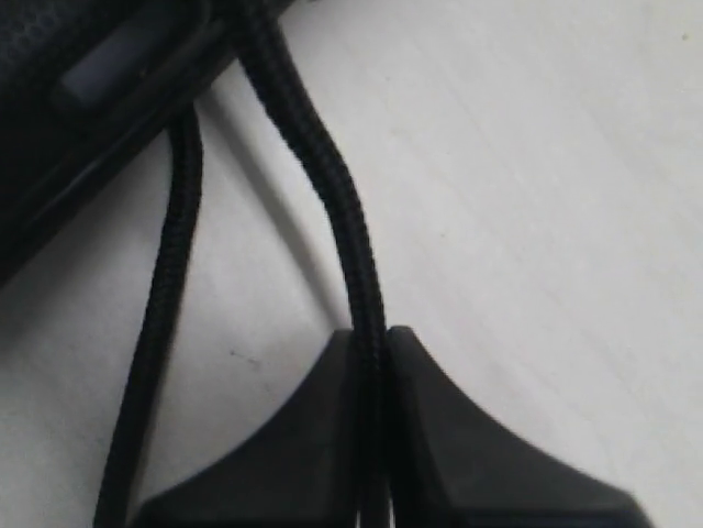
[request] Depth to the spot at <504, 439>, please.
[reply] about 7.2 cm
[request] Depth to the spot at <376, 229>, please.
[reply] about 14.7 cm
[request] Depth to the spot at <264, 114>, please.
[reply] about 14.4 cm
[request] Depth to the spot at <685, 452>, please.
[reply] about 15.8 cm
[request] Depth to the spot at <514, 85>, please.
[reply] about 16.4 cm
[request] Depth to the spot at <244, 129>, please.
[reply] about 14.3 cm
